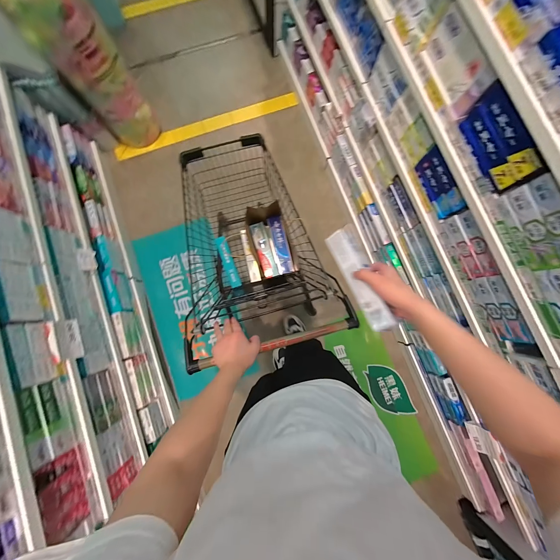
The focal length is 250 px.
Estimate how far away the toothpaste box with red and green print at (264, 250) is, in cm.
100.6
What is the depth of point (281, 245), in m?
0.967
